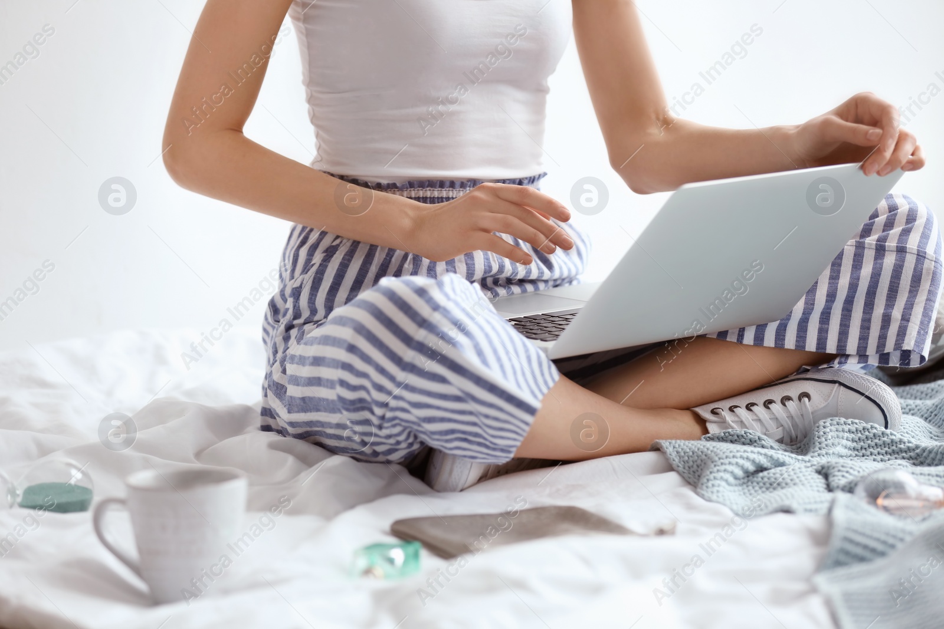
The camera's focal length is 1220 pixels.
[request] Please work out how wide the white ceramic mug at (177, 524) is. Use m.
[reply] 0.078
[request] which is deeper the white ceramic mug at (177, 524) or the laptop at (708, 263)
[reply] laptop
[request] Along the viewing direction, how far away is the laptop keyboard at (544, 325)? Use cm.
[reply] 109.5
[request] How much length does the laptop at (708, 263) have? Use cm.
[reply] 32.8
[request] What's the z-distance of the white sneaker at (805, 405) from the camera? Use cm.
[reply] 111.1
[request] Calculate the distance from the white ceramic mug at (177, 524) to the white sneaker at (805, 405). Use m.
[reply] 0.591
